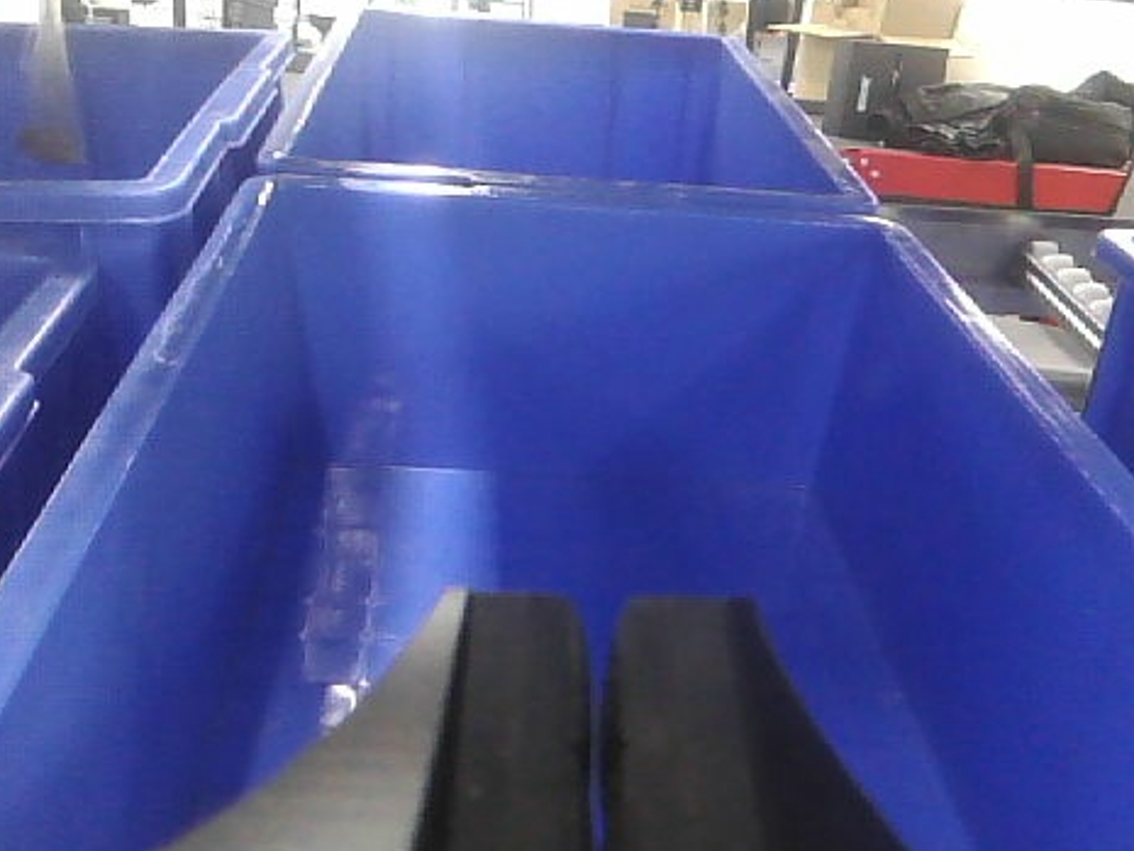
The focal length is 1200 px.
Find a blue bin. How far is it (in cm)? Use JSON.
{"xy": [413, 96], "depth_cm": 106.5}
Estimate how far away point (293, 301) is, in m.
0.643
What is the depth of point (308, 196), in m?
0.631
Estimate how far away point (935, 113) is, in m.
2.730
